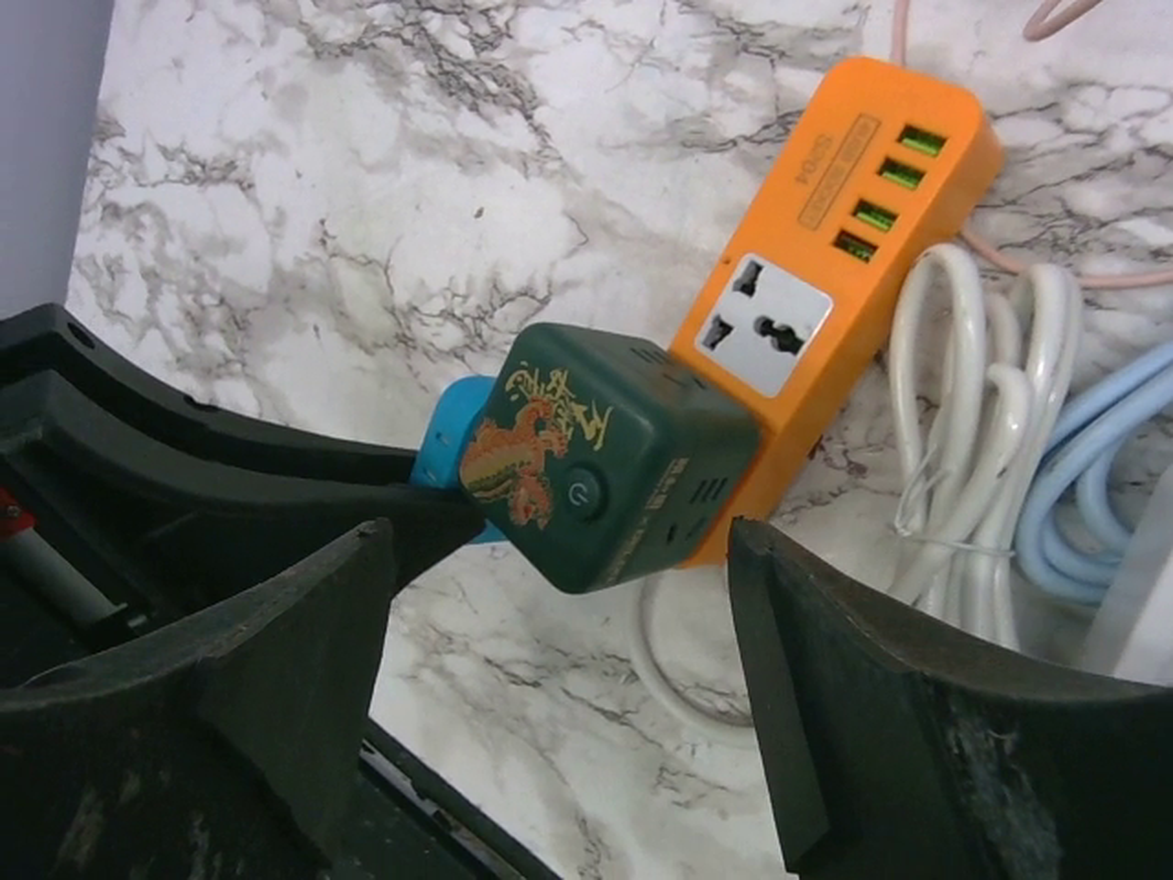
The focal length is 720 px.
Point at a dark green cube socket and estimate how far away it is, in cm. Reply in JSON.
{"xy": [605, 459], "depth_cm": 17.4}
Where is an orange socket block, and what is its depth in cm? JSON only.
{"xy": [889, 156], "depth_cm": 19.1}
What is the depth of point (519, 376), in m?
0.19
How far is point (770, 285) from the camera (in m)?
0.21
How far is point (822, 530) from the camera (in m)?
0.24
